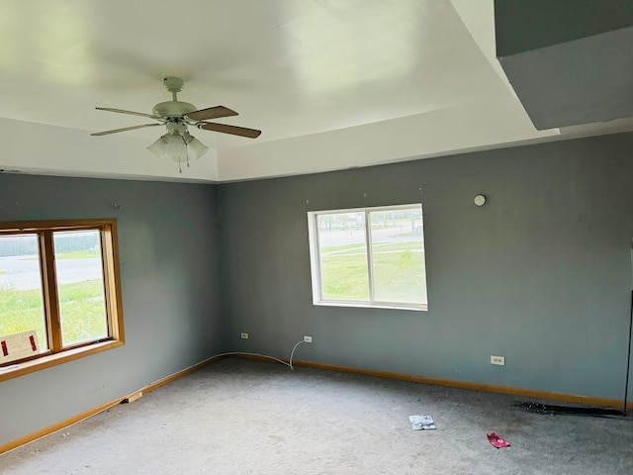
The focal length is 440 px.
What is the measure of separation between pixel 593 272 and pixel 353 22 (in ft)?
10.5

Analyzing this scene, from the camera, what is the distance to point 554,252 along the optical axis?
13.1 feet

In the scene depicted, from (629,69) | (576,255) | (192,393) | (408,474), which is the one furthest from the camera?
(192,393)

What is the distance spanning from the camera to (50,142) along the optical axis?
370cm

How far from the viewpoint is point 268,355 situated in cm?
562

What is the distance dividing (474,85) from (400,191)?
161 cm

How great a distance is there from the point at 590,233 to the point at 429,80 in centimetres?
211

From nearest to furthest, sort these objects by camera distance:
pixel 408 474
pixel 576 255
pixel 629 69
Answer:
pixel 629 69, pixel 408 474, pixel 576 255

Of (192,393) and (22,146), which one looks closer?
(22,146)

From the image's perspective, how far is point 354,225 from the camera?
5113mm

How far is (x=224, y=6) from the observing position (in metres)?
1.85

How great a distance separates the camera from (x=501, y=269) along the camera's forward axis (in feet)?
13.9

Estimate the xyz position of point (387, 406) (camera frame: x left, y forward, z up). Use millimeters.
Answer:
(-666, 4125, -1589)

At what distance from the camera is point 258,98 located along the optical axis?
320 cm

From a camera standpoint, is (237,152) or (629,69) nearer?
(629,69)

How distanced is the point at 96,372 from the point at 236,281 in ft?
6.54

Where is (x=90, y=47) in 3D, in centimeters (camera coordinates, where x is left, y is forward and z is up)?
(112, 217, 94)

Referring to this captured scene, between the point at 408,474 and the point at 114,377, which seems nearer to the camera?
the point at 408,474

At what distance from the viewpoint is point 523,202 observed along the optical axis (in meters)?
4.09

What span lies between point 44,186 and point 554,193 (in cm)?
464

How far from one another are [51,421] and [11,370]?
0.62 meters

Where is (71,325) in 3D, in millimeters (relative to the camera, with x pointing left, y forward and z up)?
(2415, 4320, -864)

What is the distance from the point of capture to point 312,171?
16.6 ft
